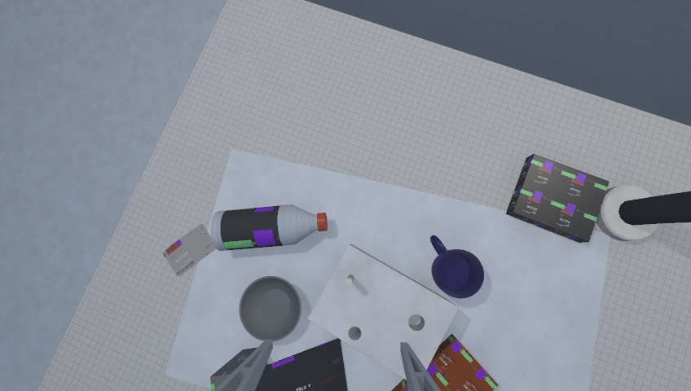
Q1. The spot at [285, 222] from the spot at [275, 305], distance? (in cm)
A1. around 15.1 cm

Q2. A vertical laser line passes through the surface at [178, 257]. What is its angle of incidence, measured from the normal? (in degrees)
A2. around 0°

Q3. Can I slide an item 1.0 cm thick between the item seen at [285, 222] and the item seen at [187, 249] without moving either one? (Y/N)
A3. Y

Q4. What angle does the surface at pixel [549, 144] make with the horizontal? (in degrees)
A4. around 0°

